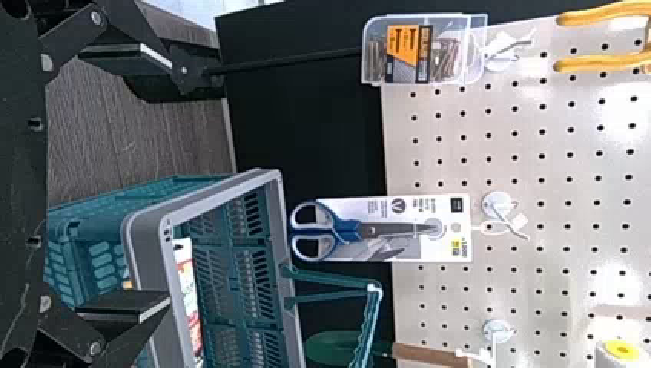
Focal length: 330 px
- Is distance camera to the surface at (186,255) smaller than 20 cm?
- No.
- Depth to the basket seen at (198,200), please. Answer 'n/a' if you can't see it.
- About 25.3 cm.
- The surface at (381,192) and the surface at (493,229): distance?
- About 15.3 cm.
